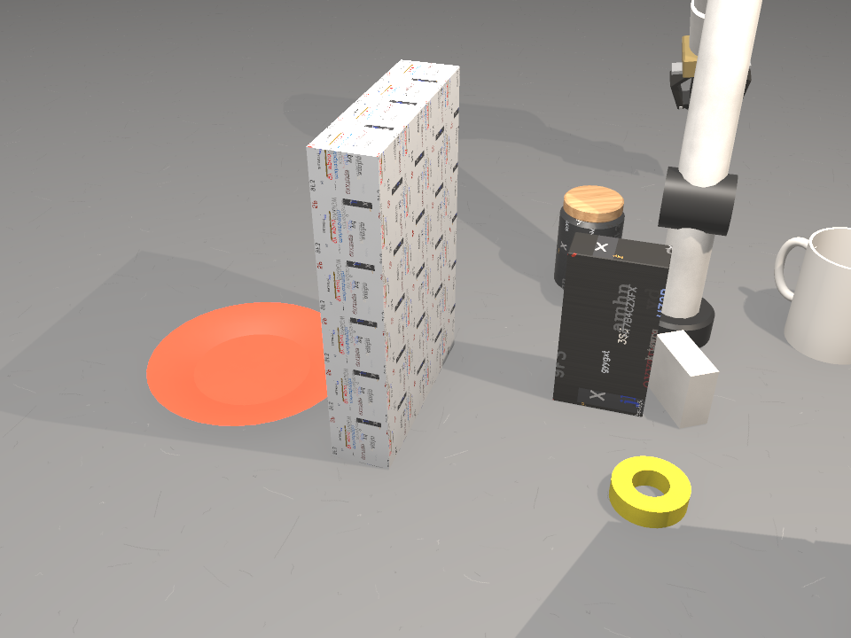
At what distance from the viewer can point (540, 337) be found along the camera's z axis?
3.155ft

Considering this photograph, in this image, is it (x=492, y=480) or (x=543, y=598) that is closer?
(x=543, y=598)

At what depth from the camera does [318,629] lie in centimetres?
65.7

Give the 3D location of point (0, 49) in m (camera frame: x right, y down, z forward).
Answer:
(-0.857, -0.544, 1.780)

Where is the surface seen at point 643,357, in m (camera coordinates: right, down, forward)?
(0.201, 0.036, 0.814)

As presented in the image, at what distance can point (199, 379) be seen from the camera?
2.938 ft

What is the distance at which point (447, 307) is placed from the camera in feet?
2.920

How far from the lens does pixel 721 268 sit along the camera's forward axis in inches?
42.48

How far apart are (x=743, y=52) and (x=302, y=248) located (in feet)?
1.863

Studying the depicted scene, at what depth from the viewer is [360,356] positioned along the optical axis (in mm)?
730

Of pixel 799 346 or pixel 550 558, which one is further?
pixel 799 346

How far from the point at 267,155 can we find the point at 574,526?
32.78 inches

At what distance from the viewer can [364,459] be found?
2.615ft

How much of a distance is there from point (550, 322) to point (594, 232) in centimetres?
11.1

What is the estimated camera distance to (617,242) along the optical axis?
0.792 metres

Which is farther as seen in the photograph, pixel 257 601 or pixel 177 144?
pixel 177 144

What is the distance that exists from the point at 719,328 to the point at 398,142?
0.489 meters

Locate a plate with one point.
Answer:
(241,365)

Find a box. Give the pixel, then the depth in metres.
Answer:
(610, 322), 0.803 metres
